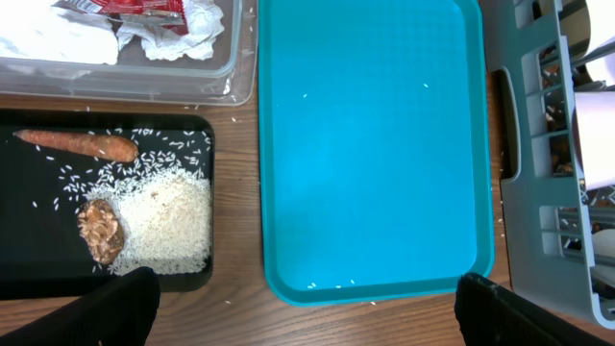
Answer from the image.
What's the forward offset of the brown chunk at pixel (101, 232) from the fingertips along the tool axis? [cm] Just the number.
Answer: 19.7
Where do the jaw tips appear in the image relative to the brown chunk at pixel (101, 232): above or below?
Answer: below
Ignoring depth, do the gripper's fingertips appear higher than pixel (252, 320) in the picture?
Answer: yes
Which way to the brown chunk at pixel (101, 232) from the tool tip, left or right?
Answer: left
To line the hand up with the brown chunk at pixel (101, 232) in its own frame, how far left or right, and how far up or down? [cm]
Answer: 21.9 left, 12.8 down
